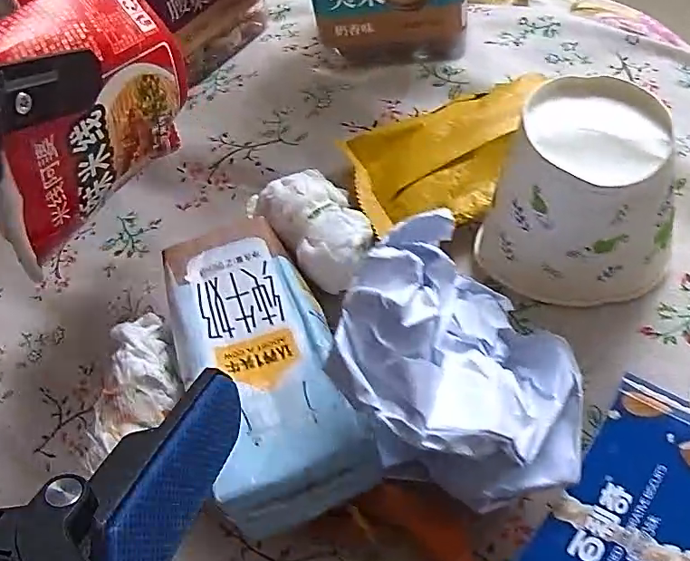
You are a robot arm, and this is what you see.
- distance camera to the point at <512, 405>: 148 mm
- shallower of the point at <470, 160> and the point at <69, 295>: The point at <470, 160>
- the point at <196, 192> ↔ the point at <247, 352> distance: 142 mm
- the point at <24, 213> range from camera: 153 mm
- camera range to the point at <247, 352>: 185 mm
- greater camera distance (the point at <602, 541>, the point at <196, 192>): The point at <196, 192>
- distance from the point at <69, 295> to the point at <512, 405>: 238 mm
